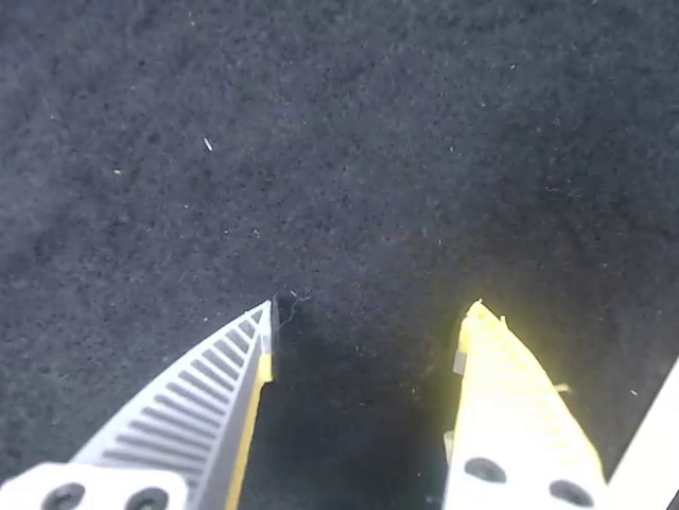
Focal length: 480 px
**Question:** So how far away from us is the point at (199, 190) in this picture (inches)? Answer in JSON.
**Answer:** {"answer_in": 4.7}

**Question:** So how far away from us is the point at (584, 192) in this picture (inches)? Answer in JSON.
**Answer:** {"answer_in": 5.1}

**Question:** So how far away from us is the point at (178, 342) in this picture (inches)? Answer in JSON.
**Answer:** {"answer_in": 4.9}

